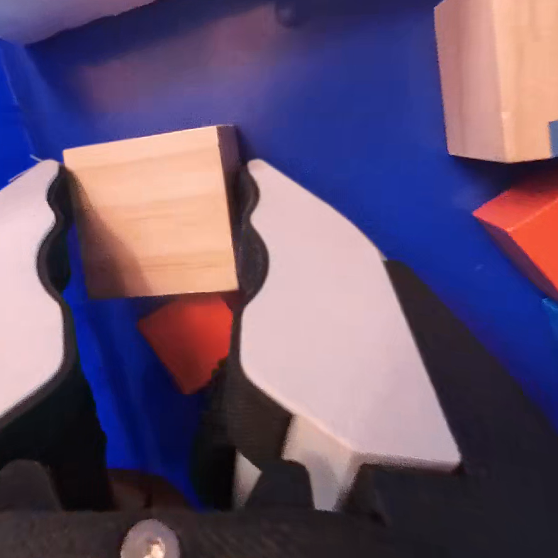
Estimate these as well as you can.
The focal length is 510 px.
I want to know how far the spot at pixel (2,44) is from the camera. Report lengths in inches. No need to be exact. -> 6 inches.
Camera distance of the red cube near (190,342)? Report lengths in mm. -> It's about 140 millimetres away.
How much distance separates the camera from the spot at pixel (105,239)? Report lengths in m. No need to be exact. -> About 0.12 metres from the camera.
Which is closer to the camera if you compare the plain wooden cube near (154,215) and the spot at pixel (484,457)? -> Should be the spot at pixel (484,457).
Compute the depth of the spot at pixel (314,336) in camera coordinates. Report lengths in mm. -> Looks like 83 millimetres.
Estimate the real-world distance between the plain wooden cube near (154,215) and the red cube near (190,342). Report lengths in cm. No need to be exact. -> Approximately 4 centimetres.
